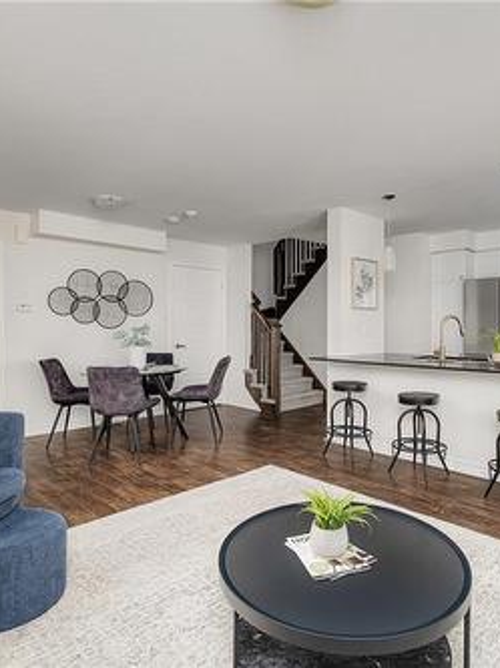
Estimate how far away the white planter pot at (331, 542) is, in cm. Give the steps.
Edge pixels: (308, 542), (350, 542)
True size ≈ 15.2 cm
Size in pixels = 350 − 308 = 42 px
Focal length ≈ 440 px
Depth = focal length × true size / size in pixels = 440 × 15.2 / 42 = 159.2 cm
